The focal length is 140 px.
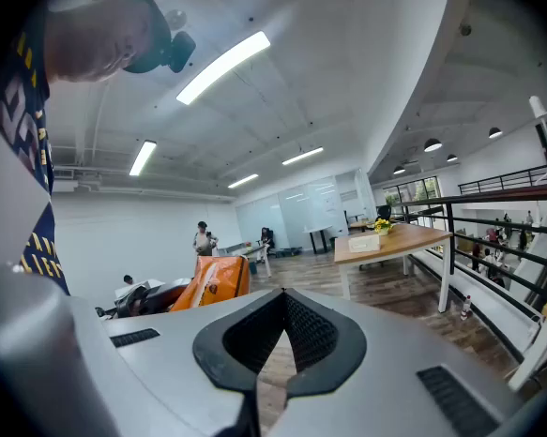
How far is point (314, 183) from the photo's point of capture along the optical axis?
4723 millimetres

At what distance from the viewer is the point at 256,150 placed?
173.83 inches

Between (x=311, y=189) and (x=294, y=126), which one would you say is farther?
(x=311, y=189)

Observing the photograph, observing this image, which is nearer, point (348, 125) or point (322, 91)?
point (322, 91)

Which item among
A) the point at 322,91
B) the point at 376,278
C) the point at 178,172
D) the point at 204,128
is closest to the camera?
the point at 376,278

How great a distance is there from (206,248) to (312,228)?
11.117 feet

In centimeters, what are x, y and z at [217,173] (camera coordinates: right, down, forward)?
(-219.8, -172.3, 522.3)

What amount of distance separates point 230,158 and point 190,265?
12.119ft

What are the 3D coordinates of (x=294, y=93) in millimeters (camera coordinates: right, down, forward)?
(399, -2684, 2428)

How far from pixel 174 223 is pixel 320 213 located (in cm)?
474.0

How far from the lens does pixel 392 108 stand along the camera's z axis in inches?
52.35

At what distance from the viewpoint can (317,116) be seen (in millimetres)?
3241

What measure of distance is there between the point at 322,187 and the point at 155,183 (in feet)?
17.273

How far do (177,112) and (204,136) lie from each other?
0.993m

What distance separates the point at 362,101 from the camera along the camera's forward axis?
220.1 centimetres

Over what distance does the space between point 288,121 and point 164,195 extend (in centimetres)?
415.6

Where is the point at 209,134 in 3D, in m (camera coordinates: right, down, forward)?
(-1.645, -2.123, 3.166)

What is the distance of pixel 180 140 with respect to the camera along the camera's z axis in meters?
2.980

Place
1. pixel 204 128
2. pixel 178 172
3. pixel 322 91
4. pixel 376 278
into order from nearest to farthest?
pixel 376 278 < pixel 322 91 < pixel 204 128 < pixel 178 172

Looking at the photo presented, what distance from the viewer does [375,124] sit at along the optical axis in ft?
6.922

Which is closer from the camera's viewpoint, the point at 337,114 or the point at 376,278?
the point at 376,278

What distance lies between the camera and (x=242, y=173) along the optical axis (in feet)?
18.037

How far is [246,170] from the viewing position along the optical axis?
210.09 inches
